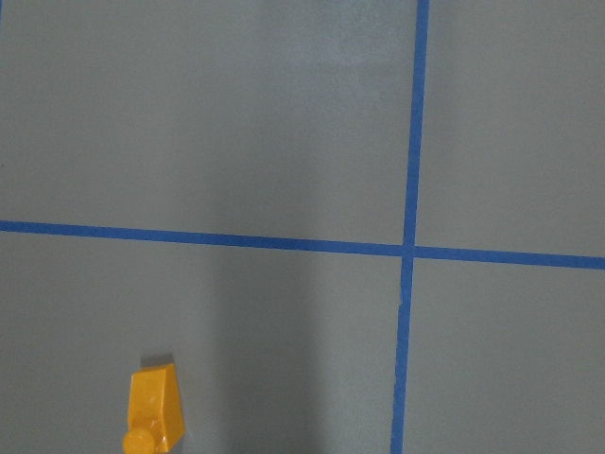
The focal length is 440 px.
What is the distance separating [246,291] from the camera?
38.6 cm

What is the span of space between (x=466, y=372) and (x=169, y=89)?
0.36 metres

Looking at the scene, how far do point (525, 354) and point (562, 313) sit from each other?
0.05 m

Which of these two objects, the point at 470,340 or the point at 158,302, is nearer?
the point at 470,340

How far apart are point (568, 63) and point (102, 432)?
1.699 ft

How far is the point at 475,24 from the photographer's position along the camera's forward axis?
0.37 meters

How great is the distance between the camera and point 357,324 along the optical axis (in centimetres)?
37.6

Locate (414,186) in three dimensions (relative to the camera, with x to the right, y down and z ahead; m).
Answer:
(0.095, -0.033, 0.373)

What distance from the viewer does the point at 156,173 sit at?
39.5 cm

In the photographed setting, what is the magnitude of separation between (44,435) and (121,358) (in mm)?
104

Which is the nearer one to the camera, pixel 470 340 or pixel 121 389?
pixel 470 340

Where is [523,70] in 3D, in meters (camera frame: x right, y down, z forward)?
(0.184, -0.130, 0.366)

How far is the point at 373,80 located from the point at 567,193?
187mm

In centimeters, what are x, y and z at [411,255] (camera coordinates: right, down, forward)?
(9.2, 2.6, 37.3)

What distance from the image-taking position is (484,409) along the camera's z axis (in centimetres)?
36.6

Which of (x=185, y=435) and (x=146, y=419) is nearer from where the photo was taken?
(x=146, y=419)

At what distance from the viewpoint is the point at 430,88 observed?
0.37 meters

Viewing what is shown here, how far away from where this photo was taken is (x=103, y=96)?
40.0 cm

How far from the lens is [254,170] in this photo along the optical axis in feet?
1.27

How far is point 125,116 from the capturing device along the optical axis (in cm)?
39.8

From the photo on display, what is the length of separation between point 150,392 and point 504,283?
1.015 feet
